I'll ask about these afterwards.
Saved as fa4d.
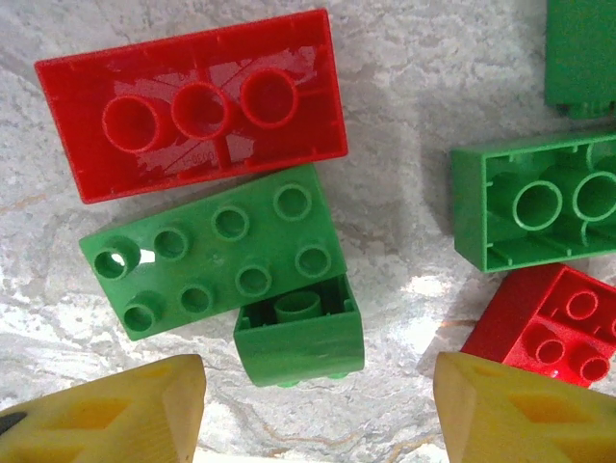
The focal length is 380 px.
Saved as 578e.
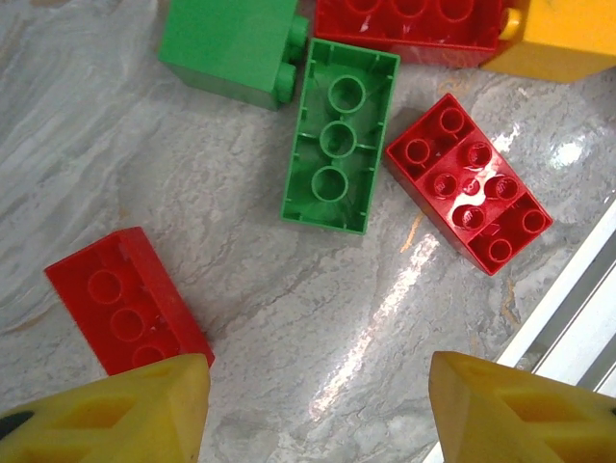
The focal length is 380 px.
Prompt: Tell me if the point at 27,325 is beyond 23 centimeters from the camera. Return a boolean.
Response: False

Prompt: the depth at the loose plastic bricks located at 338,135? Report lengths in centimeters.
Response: 14.2 centimeters

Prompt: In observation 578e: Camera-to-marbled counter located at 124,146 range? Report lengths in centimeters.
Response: 15.3 centimeters

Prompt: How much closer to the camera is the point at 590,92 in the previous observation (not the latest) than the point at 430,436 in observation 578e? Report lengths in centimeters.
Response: 7.8 centimeters

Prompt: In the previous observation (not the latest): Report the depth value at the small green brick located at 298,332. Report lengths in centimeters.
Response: 9.2 centimeters

